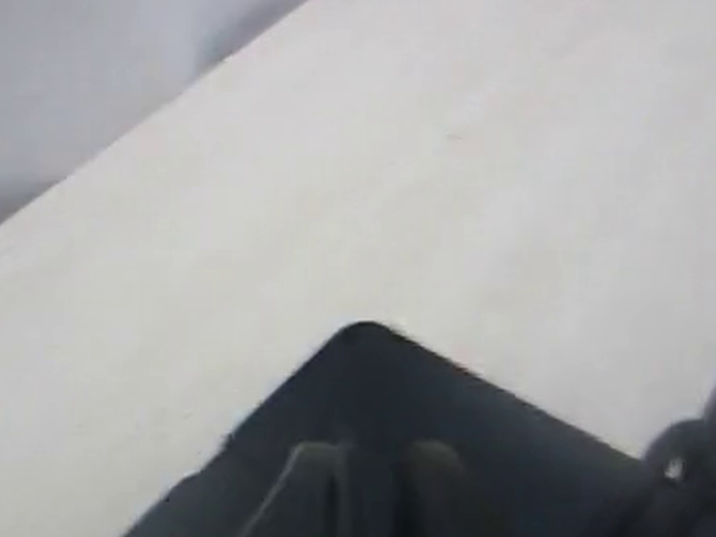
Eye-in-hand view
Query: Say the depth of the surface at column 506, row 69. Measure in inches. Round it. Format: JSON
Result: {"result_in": 20}
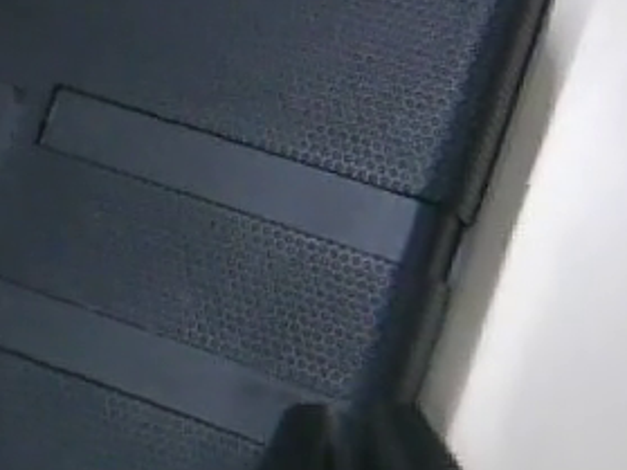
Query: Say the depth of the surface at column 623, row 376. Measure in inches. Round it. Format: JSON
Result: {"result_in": 9}
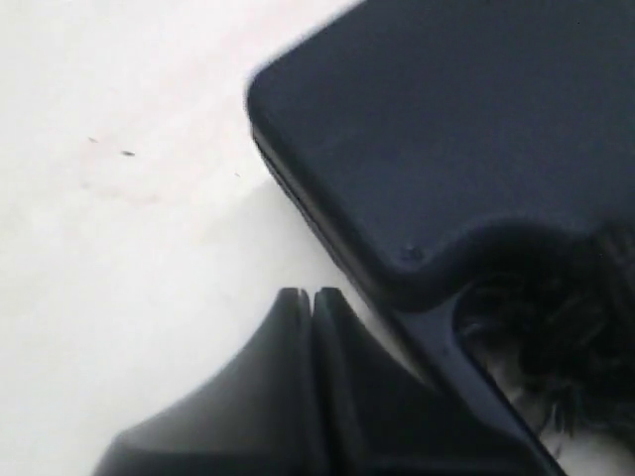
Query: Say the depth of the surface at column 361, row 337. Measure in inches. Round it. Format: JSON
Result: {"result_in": 4}
